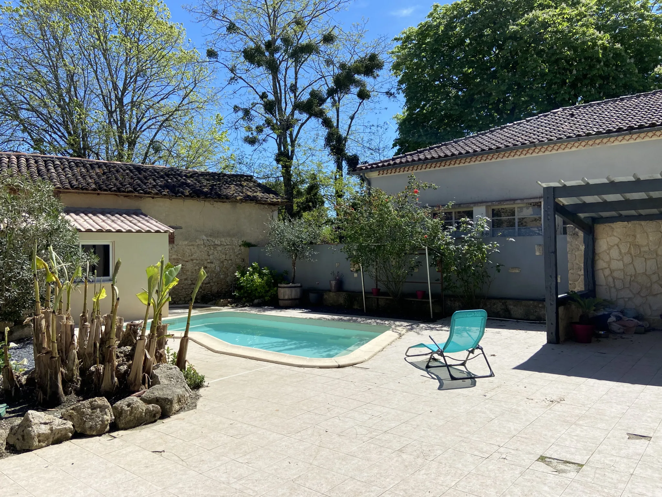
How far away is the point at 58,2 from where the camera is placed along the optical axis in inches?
954

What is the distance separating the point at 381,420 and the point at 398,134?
24.2 metres

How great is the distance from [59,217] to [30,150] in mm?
20693

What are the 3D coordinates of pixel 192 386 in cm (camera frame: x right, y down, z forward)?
(-178, 176, 612)

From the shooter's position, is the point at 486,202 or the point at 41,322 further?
the point at 486,202

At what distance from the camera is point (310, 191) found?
2358 cm

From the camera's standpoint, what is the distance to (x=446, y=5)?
25328mm

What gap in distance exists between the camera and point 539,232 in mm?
13312

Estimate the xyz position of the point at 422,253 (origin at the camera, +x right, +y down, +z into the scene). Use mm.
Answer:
(2521, 129, 13141)

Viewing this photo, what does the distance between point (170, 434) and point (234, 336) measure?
7546 mm

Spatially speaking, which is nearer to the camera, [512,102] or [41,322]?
[41,322]

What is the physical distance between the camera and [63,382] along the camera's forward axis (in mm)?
5484

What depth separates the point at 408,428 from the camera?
4.67m

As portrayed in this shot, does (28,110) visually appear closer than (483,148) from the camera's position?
No

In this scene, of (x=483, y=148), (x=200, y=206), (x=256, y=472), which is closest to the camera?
(x=256, y=472)

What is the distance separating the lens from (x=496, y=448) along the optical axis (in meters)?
4.14

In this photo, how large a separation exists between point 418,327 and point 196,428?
287 inches

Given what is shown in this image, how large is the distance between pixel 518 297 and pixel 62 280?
34.4 feet

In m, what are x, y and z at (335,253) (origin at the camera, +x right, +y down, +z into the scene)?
(0.16, 0.16, 16.05)

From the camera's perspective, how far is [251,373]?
7039mm

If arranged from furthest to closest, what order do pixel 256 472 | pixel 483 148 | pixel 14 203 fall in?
pixel 483 148
pixel 14 203
pixel 256 472

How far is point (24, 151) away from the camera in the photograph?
24578 mm

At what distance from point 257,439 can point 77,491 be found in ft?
4.96
